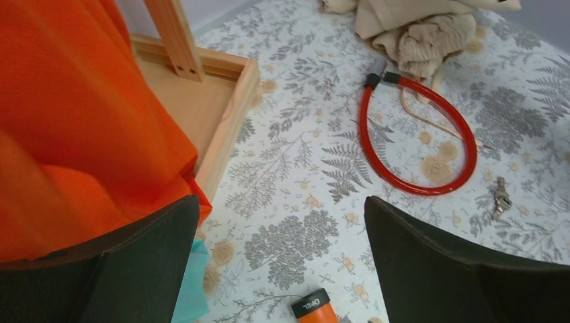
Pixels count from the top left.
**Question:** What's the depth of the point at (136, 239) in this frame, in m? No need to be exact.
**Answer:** 0.09 m.

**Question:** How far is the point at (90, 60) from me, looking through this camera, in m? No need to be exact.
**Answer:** 0.17 m.

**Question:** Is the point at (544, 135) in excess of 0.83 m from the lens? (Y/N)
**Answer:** N.

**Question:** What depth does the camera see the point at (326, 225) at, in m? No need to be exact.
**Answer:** 0.40 m.

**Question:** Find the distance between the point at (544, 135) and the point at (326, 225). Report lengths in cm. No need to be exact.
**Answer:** 39 cm.

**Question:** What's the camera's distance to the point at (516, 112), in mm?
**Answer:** 476 mm.

